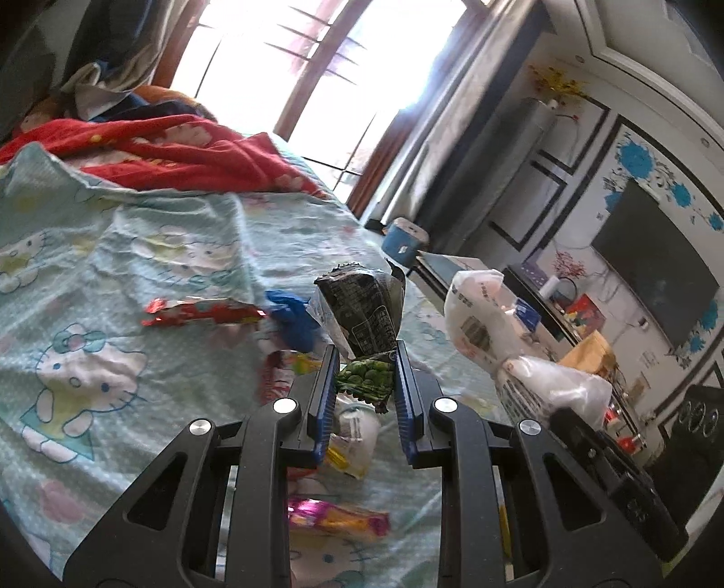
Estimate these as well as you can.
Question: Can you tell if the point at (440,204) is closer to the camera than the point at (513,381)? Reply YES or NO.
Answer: NO

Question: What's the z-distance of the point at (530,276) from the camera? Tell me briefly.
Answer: Approximately 2.07 m.

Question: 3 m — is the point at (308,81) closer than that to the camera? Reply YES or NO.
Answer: YES

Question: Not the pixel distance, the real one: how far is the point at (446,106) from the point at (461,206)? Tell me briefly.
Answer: Around 0.90 m, point to point.

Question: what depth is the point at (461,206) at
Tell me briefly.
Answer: About 2.26 m.

